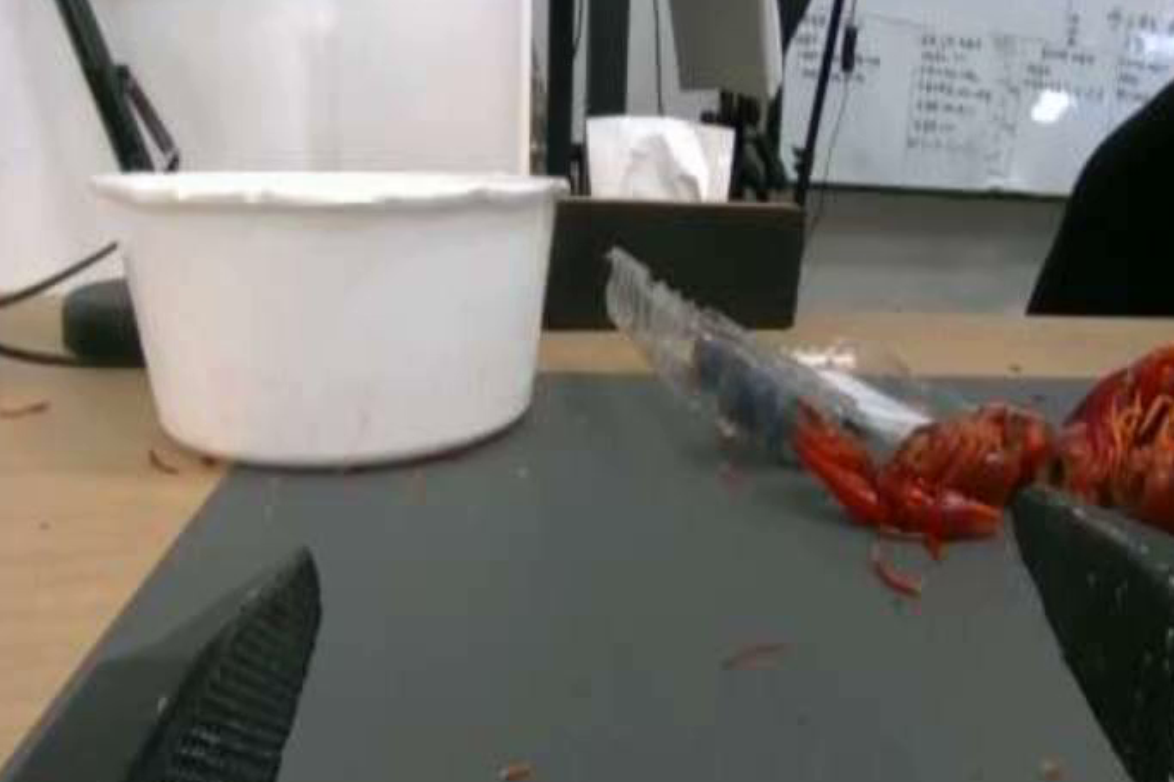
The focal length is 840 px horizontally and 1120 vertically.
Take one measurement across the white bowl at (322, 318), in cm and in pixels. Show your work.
Physical size ≈ 17.8 cm
Edge pixels: (138, 318), (540, 318)
Size in the image = 540 − 138 = 402 px
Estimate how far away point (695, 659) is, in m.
0.248
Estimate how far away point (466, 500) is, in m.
0.345
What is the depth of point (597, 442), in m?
0.420
